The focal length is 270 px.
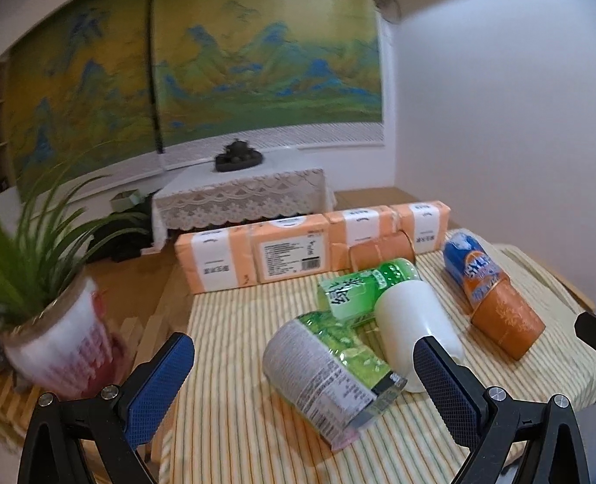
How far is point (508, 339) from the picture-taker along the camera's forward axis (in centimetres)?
21.1

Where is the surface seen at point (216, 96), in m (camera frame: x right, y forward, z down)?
(-0.504, 1.420, -0.899)

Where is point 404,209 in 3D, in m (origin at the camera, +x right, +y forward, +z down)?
(0.171, 0.406, -0.054)

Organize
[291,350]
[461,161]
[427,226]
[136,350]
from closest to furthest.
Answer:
[291,350] < [136,350] < [427,226] < [461,161]

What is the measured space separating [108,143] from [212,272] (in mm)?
1662

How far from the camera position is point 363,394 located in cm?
14.8

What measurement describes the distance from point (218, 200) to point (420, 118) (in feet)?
4.111

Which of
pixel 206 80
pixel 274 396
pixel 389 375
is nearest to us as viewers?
pixel 389 375

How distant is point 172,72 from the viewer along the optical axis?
1.275 metres

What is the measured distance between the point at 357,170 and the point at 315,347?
175.6 centimetres

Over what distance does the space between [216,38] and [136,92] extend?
0.597m

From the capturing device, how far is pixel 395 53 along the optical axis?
1.390 m

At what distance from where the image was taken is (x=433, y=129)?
128.7 centimetres

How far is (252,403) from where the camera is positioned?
0.222 meters

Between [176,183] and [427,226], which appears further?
[176,183]

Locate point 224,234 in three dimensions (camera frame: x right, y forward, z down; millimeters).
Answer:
(-103, 367, -11)

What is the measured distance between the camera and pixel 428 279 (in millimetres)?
372

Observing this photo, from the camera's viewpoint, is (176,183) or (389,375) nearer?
(389,375)

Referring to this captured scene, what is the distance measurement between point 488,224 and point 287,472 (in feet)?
4.167

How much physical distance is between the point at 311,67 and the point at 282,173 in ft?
3.105

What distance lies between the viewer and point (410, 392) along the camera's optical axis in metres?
0.213

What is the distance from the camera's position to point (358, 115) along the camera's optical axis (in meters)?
1.617

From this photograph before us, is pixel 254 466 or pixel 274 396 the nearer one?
pixel 254 466
